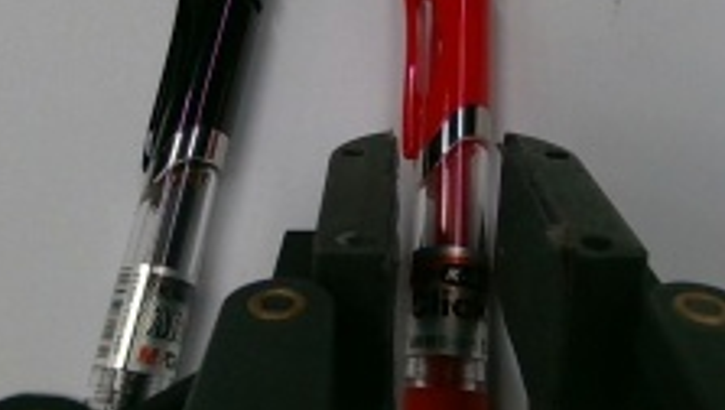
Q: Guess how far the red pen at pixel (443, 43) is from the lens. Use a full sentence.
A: Looking through the camera, the red pen at pixel (443, 43) is about 118 mm away.
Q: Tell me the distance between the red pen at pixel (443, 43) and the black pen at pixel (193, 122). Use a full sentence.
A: distance from the red pen at pixel (443, 43) to the black pen at pixel (193, 122) is roughly 44 mm
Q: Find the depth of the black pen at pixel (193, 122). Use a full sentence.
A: The camera is separated from the black pen at pixel (193, 122) by 118 mm.
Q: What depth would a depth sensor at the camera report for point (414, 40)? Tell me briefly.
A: Along the camera's viewing axis, point (414, 40) is 122 mm out.
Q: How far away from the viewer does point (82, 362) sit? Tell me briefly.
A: The camera is separated from point (82, 362) by 117 mm.
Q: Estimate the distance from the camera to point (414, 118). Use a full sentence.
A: The estimated depth of point (414, 118) from the camera is 118 mm.
